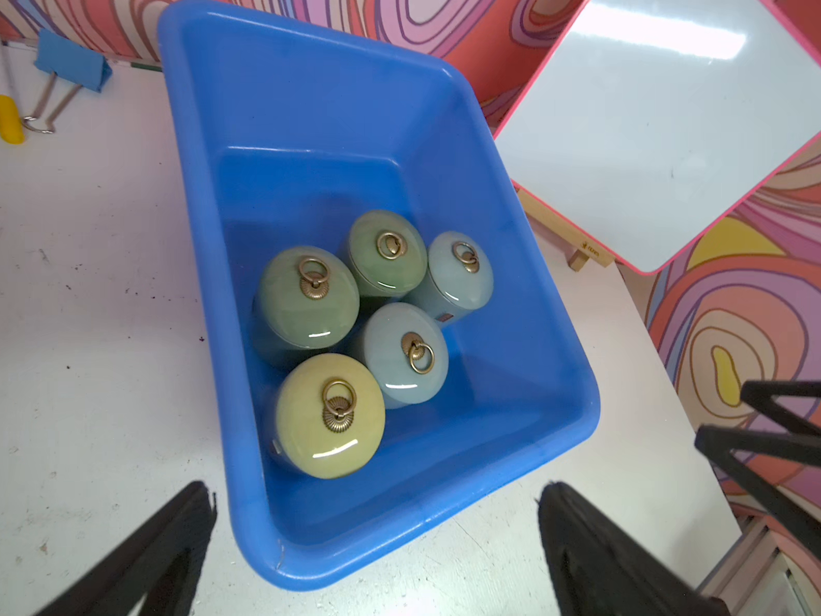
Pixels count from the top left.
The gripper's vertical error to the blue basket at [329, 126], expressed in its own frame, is 8.0 cm up.
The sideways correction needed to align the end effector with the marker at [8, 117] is 30.6 cm left.
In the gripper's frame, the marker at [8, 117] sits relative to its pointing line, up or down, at 8.8 cm up.
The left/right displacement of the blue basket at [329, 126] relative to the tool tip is 5.1 cm left.
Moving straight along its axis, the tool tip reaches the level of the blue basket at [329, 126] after 38.1 cm.
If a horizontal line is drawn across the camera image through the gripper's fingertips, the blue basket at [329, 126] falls above it.
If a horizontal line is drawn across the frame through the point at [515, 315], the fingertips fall below it.
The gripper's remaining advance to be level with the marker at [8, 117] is 26.3 cm.
